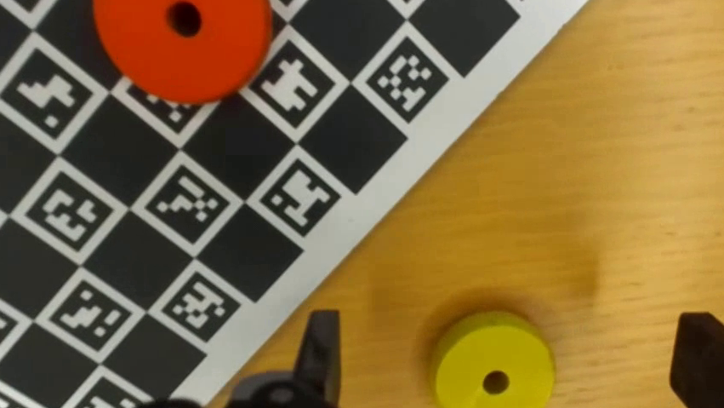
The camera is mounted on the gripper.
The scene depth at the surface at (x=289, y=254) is 16.5 centimeters.
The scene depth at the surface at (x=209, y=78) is 14.2 centimeters.
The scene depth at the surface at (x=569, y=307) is 18.0 centimeters.
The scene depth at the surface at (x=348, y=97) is 15.6 centimeters.
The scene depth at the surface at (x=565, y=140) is 16.9 centimeters.
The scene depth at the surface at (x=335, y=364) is 13.5 centimeters.
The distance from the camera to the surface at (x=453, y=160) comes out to 16.9 centimeters.
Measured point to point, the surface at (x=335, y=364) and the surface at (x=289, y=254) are 4.0 centimeters apart.
